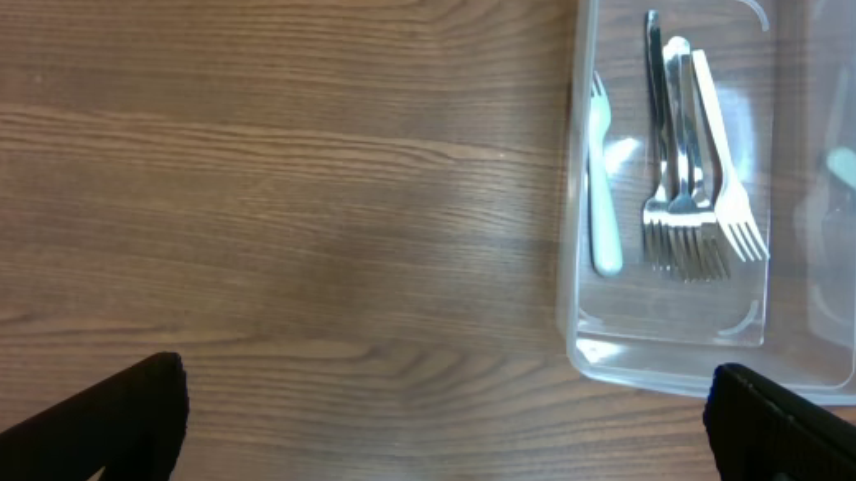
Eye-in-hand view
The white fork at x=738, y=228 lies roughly 38 centimetres from the fingertips.
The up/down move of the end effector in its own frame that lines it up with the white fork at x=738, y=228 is 13 centimetres down.
